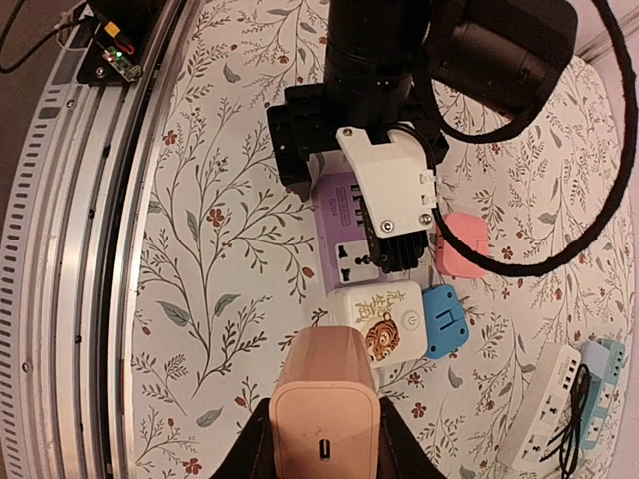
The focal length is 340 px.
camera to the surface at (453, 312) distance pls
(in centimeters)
about 30.8cm
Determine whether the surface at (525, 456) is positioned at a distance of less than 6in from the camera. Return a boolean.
false
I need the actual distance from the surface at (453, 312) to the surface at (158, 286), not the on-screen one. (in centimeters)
about 27.6cm
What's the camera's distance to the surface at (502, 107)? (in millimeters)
about 139mm
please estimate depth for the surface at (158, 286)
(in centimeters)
about 27.7cm
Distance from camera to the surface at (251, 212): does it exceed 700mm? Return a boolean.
false
